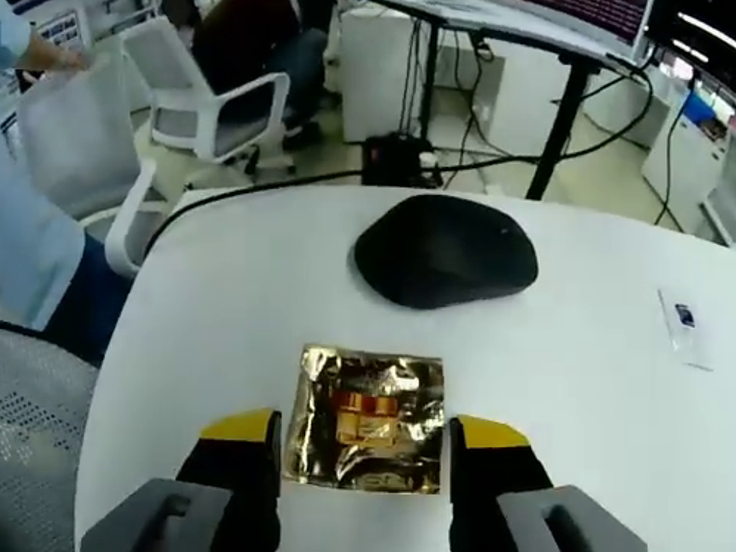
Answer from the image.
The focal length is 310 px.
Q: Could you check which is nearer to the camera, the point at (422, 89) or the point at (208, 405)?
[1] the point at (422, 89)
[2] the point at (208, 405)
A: [2] the point at (208, 405)
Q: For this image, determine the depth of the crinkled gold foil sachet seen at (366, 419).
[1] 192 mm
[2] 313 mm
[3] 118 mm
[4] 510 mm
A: [3] 118 mm
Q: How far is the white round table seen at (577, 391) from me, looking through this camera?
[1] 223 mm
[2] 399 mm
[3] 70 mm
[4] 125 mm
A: [4] 125 mm
